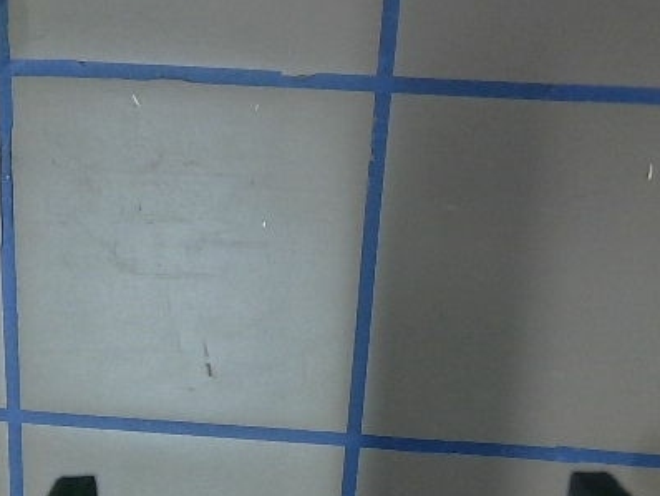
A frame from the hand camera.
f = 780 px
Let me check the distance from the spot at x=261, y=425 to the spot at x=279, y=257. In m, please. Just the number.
0.119
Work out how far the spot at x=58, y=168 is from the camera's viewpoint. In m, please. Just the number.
0.493
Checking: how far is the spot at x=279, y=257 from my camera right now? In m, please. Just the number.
0.505
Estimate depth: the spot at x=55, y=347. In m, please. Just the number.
0.516
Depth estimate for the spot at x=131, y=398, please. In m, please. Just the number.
0.524
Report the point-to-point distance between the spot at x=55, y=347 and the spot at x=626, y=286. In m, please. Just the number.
0.379
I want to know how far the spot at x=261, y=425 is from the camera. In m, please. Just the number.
0.528
